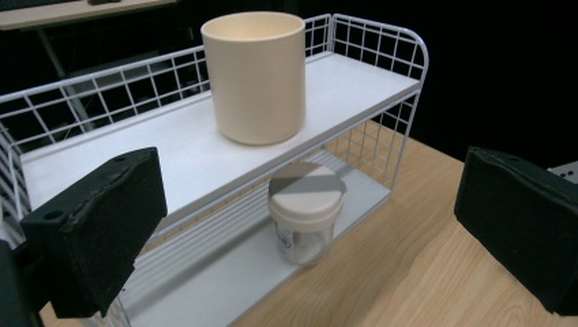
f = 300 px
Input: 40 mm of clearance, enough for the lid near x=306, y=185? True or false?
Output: False.
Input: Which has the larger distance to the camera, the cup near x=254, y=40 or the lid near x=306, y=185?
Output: the lid
